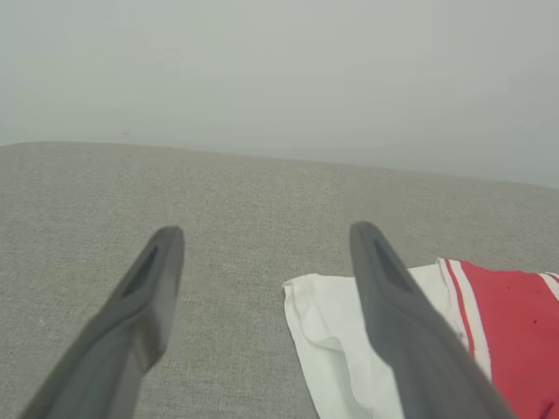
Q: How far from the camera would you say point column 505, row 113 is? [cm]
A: Close to 59.3 cm.
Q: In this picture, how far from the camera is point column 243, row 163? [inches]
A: 18.2 in from the camera.
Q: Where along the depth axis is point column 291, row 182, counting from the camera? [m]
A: Somewhere near 0.429 m.
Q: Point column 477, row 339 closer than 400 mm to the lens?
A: Yes.
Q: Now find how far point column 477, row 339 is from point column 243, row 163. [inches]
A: It's about 11.4 in.
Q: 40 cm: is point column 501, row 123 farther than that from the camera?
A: Yes.
